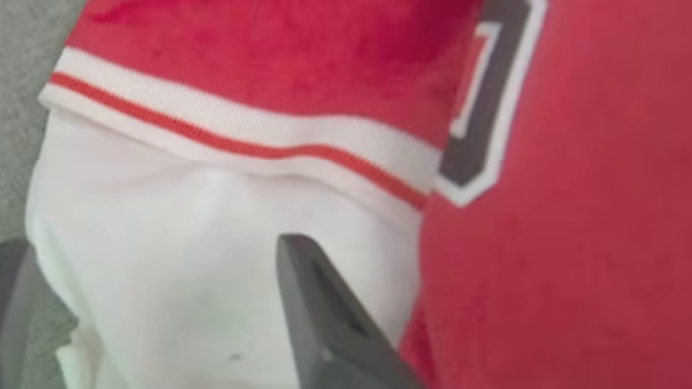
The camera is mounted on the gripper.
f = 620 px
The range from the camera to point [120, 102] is 0.136 m.
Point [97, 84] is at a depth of 0.137 m.
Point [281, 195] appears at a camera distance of 0.138 m.
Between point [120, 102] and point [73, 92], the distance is 0.012 m.
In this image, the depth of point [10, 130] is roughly 0.144 m.
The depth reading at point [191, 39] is 0.144 m.
